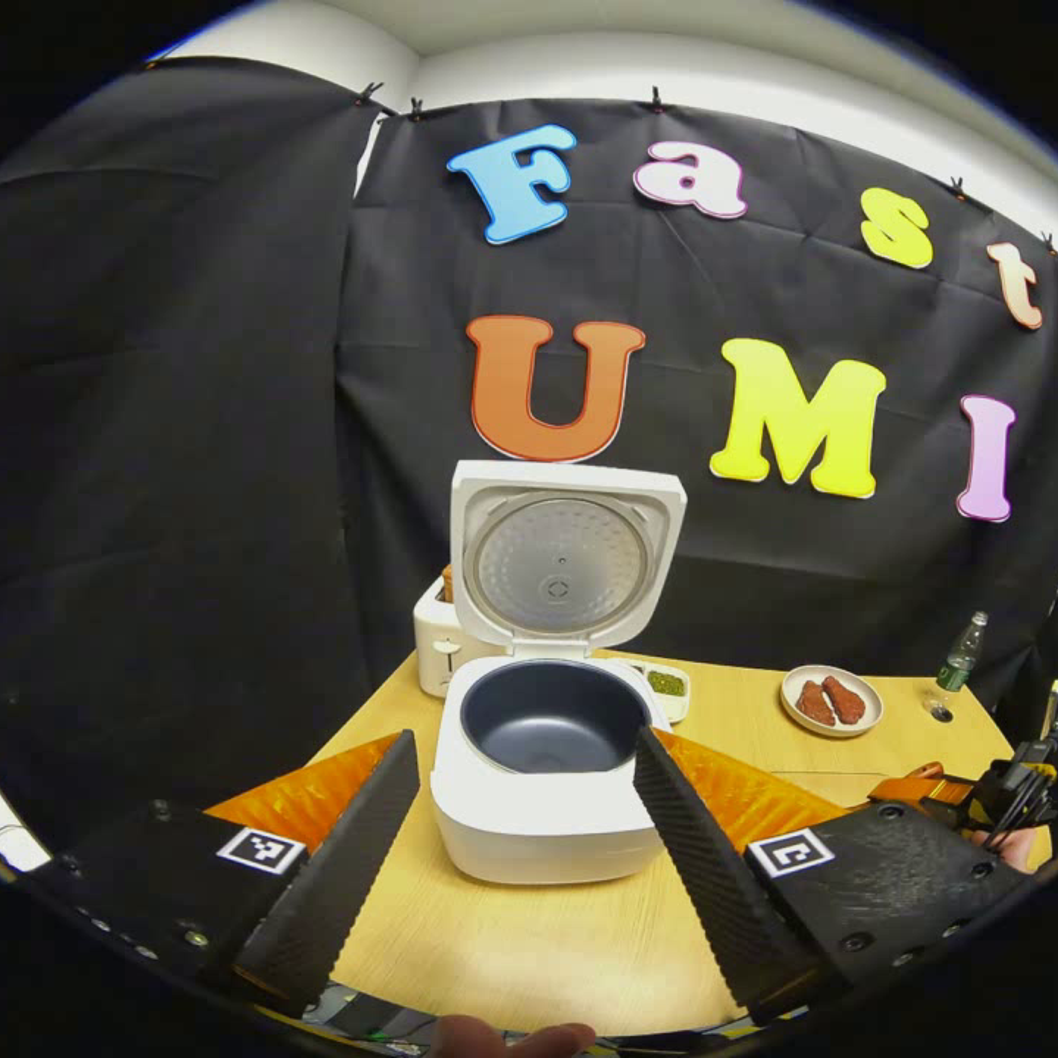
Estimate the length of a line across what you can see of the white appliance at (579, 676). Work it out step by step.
True size ~ 21.1 cm
Opposite edges: (457, 667), (646, 681)
Apparent size = sqrt((646 - 457)**2 + (681 - 667)**2) = 190 px
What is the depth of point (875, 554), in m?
0.750
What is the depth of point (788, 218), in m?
0.580
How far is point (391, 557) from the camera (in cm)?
87.4
